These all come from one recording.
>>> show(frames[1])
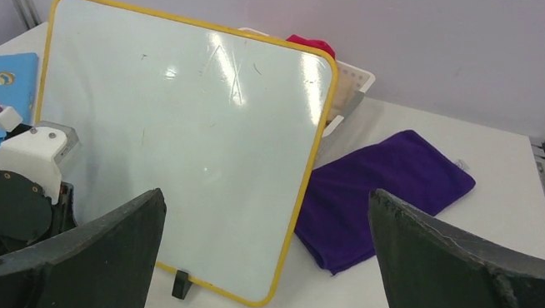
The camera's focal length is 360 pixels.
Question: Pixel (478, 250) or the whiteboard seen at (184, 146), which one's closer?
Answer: pixel (478, 250)

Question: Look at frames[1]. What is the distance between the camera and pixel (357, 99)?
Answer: 0.586 m

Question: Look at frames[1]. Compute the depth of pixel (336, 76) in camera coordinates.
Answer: 0.357 m

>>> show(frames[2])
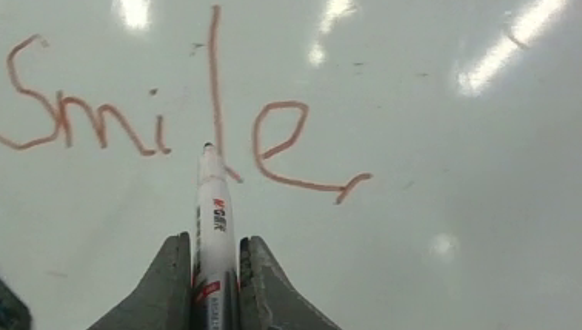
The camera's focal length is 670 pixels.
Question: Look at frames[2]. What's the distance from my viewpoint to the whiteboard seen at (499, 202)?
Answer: 0.295 m

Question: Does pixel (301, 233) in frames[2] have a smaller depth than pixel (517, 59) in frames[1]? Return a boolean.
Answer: true

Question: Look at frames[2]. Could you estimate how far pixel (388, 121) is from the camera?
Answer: 0.292 m

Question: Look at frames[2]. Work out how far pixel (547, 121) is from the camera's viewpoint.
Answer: 0.285 m

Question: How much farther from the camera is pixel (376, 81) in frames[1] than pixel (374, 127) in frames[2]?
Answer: 0.421 m

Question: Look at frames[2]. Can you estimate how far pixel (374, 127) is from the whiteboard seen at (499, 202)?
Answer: 0.062 m

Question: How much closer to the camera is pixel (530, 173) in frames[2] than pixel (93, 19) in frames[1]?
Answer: 0.111 m

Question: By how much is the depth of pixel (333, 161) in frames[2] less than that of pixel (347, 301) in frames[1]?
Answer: 0.124 m

